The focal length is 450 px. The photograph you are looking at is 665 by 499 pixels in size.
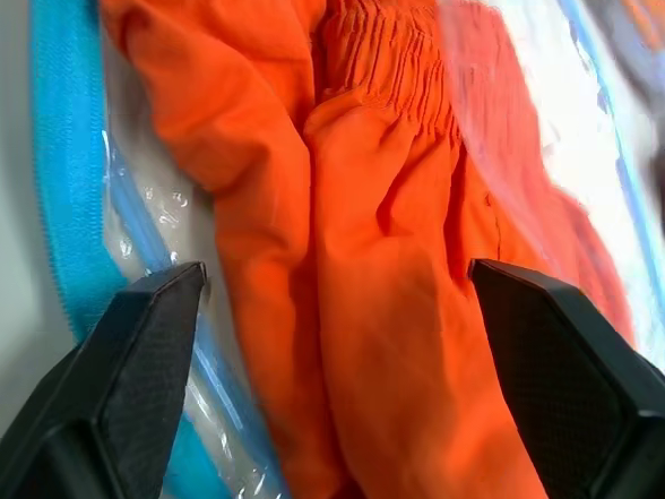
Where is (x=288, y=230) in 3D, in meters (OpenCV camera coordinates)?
(-0.010, -0.004, 0.099)

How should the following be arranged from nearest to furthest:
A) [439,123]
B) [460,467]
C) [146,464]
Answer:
[146,464] < [460,467] < [439,123]

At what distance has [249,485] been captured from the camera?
103mm

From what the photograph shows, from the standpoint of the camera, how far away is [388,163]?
5.07 inches

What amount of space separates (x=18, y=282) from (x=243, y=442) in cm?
6.1

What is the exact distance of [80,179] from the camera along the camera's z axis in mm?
94

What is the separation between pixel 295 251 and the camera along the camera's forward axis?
101mm

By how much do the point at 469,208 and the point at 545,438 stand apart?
0.300 ft

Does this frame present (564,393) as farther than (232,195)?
No

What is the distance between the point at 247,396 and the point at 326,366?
0.024 meters

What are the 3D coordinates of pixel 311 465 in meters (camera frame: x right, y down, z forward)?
(-0.005, 0.050, 0.104)

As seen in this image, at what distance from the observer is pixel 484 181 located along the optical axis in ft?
0.545

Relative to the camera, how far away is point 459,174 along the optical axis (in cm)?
15.9

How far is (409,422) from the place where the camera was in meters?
0.097

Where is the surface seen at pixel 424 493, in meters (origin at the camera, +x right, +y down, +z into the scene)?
(0.019, 0.051, 0.093)

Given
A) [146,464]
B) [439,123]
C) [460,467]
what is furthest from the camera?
[439,123]

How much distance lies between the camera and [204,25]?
9.5 cm

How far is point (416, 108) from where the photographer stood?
145mm

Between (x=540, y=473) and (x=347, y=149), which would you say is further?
(x=347, y=149)

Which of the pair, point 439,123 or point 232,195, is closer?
point 232,195

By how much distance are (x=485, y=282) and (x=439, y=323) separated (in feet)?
0.053

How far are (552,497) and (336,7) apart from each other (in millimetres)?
142

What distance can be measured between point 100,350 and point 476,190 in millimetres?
133
